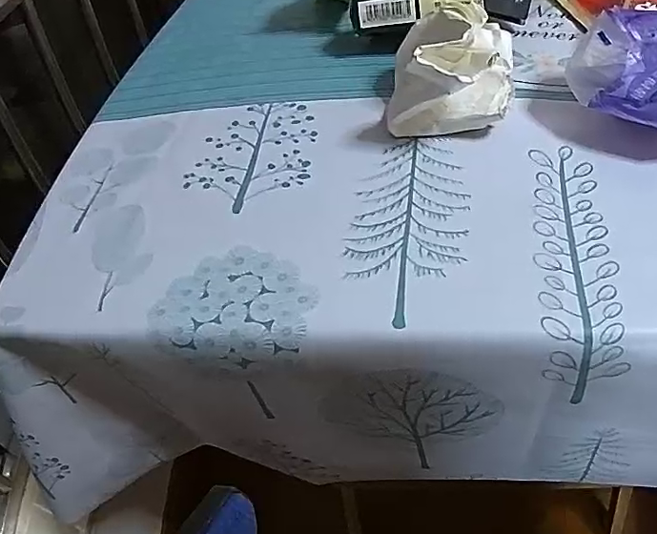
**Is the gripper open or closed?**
The gripper can't be clearly seen in the photo, so there's no telling whether it's open or closed.

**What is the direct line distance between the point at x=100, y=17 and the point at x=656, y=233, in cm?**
82.0

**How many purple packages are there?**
One

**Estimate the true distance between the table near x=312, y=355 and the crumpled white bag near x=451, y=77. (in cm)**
16.1

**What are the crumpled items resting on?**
They are on a table covered with a white and teal cloth printed with trees.

